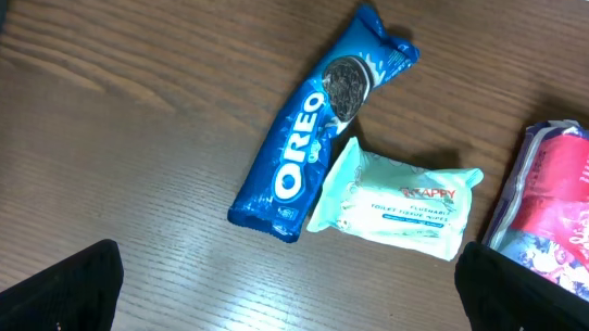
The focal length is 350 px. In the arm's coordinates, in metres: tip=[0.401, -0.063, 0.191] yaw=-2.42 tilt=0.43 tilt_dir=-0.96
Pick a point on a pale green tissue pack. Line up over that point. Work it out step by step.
Pale green tissue pack: pixel (397, 204)
Spot straight below the gripper: (276, 173)
Gap right in the picture ≈ 0.089 m
Gap up in the picture ≈ -0.021 m
Picture right, in the arm's axes = (cos(yaw), sin(yaw)) = (cos(-2.42), sin(-2.42)) = (-0.751, -0.661)
Picture up, in the arm's axes = (-sin(yaw), cos(yaw)) = (0.661, -0.751)
Move = gap right × picture right + gap up × picture up = 0.089 × (-0.751, -0.661) + (-0.021) × (0.661, -0.751) = (-0.081, -0.043) m
Goal = tip + move = (0.401, -0.063) + (-0.081, -0.043) = (0.320, -0.106) m
Distance to move = √((-0.081)² + (-0.043)²) = 0.092 m
Lined up already (within 0.02 m)? 0.092 ≥ 0.02, so no
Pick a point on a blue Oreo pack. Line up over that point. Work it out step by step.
Blue Oreo pack: pixel (370, 55)
Spot straight below the gripper: (276, 173)
Gap right in the picture ≈ 0.069 m
Gap up in the picture ≈ 0.089 m
Picture right, in the arm's axes = (cos(yaw), sin(yaw)) = (cos(-2.42), sin(-2.42)) = (-0.751, -0.661)
Picture up, in the arm's axes = (-sin(yaw), cos(yaw)) = (0.661, -0.751)
Move = gap right × picture right + gap up × picture up = 0.069 × (-0.751, -0.661) + 0.089 × (0.661, -0.751) = (0.007, -0.112) m
Goal = tip + move = (0.401, -0.063) + (0.007, -0.112) = (0.408, -0.175) m
Distance to move = √(0.007² + (-0.112)²) = 0.112 m
Lined up already (within 0.02 m)? 0.112 ≥ 0.02, so no
